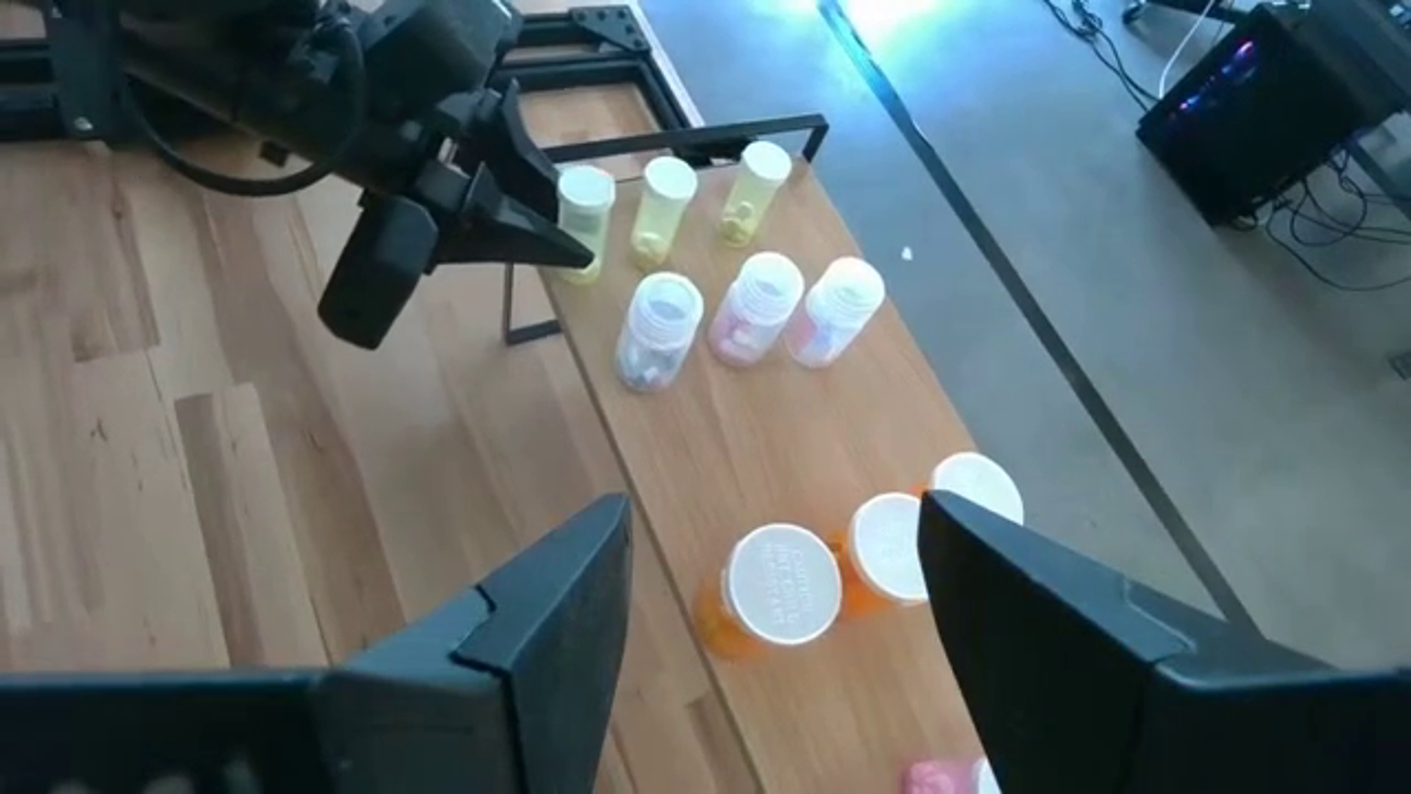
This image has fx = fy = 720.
From the cap at (781,572) to the white-capped bottle at (766,290) it is 13.7 cm.
To grasp the white-capped bottle at (766,290), the gripper must open about 3.1 cm.
Looking at the cap at (781,572) and the white-capped bottle at (766,290), the one further back is the white-capped bottle.
To fit around the cap at (781,572), the fingers should spread 4.6 cm.
